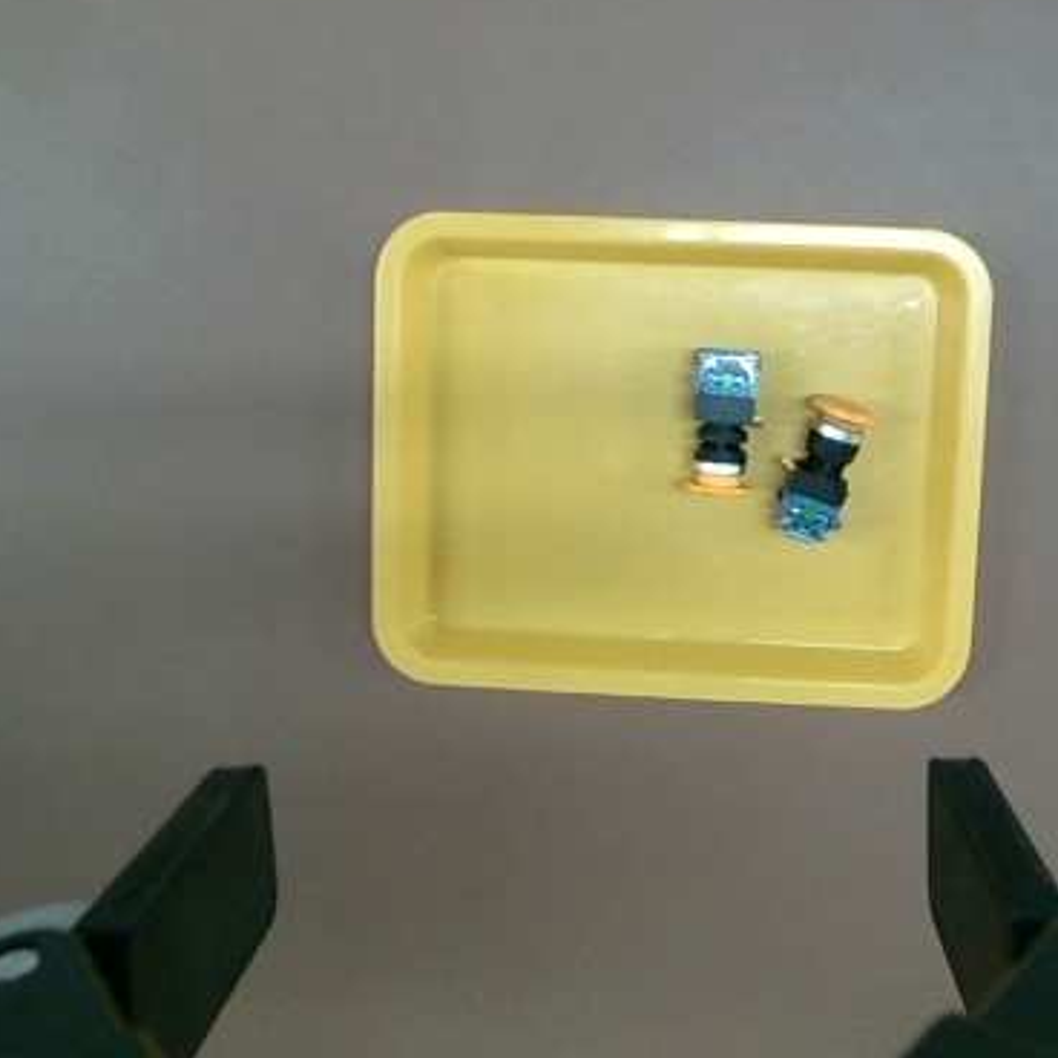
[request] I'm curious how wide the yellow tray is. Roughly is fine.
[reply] 13 inches
